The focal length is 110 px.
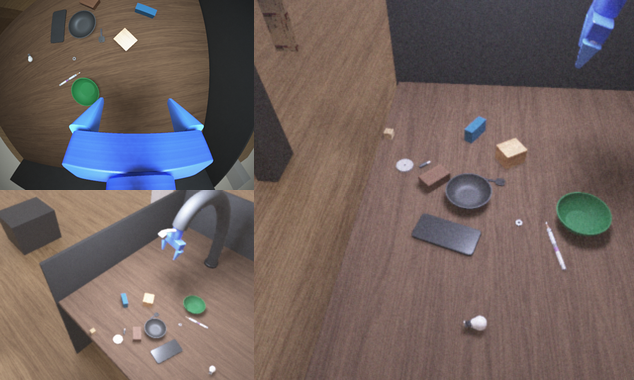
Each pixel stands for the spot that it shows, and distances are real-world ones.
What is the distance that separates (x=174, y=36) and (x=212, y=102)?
1.189 ft

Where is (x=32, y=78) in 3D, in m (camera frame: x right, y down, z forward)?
(-0.497, -0.084, 0.444)

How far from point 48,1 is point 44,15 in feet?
0.230

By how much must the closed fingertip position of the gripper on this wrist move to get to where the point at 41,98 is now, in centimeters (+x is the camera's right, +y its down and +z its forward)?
(-46.7, 1.2, 34.0)

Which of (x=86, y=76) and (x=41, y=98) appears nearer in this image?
(x=86, y=76)

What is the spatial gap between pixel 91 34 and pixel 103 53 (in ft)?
0.304

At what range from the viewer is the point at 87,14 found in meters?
0.334

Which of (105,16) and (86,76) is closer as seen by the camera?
(105,16)

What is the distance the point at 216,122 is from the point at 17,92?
1135 millimetres

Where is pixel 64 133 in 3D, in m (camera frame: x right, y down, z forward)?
(-0.363, 0.229, 0.570)

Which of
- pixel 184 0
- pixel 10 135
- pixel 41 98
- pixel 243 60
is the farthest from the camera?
pixel 10 135

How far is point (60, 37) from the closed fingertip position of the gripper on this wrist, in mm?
436

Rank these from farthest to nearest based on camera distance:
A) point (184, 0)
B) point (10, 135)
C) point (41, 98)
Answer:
1. point (10, 135)
2. point (41, 98)
3. point (184, 0)

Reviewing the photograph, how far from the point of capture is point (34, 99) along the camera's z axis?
0.490m

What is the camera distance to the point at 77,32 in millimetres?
368

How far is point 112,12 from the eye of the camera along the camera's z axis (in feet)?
1.138

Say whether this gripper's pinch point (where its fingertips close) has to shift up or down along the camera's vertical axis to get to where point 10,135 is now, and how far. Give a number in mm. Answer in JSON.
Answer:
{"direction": "down", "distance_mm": 409}

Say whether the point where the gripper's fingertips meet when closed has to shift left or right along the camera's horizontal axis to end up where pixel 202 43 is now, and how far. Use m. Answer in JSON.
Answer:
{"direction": "right", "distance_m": 0.311}

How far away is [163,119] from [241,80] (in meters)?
0.390

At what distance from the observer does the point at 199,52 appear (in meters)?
0.395

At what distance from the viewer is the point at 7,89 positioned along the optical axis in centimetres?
46.8

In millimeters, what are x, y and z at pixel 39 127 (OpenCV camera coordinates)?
(-566, 213, 566)

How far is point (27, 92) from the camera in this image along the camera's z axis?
0.474 metres

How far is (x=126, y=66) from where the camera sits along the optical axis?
428mm

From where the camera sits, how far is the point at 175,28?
0.365m

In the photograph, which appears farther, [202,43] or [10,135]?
[10,135]

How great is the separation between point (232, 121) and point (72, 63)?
70.2 cm
